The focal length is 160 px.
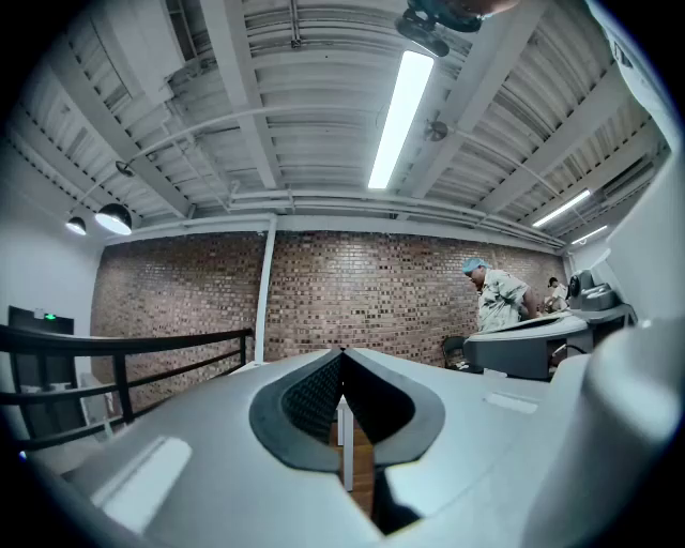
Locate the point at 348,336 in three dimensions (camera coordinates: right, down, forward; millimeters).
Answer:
(55, 810, 1960)

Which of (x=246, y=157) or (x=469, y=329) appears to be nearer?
(x=246, y=157)

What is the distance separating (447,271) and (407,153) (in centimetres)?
188.1

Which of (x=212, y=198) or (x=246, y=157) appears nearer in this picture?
(x=246, y=157)

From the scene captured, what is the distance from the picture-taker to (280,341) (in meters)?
1.855

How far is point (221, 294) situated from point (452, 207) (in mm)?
3573

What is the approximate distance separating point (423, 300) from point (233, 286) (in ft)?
8.831

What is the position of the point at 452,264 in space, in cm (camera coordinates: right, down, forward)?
(183.1, -13.1, 244.2)

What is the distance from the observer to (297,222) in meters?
2.367

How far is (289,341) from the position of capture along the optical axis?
186.9 centimetres

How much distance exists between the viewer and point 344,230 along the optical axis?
2.403 metres

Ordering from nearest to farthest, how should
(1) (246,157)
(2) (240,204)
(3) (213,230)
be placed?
(1) (246,157)
(2) (240,204)
(3) (213,230)

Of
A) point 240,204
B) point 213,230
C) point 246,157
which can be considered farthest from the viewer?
point 213,230

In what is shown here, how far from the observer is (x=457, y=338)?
204.2 centimetres

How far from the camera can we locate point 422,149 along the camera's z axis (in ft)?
5.373

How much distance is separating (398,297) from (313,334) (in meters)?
1.255

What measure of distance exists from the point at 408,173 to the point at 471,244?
187.9 cm

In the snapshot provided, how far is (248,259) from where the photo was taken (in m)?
2.114

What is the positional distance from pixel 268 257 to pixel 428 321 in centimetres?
238.2

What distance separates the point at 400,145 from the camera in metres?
1.083

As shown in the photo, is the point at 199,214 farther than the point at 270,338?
Yes

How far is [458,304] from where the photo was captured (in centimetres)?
223.8

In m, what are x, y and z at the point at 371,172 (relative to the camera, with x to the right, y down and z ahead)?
(0.266, -0.955, 1.390)
